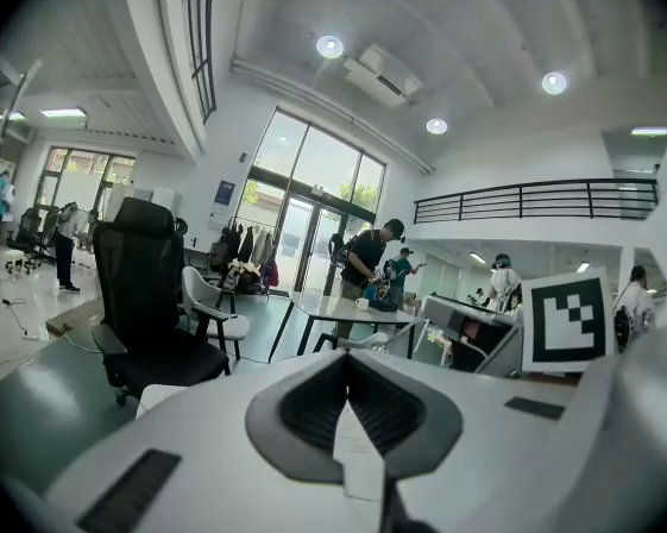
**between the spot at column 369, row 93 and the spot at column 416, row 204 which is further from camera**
The spot at column 416, row 204.

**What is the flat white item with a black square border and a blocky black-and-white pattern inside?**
A fiducial marker

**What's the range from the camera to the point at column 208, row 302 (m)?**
About 1.22 meters.

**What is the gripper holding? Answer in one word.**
Nothing

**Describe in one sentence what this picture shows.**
A wide-angle view from a gripper over a pale tabletop shows a bright, high-ceilinged room with chairs, tables, and several people standing around.

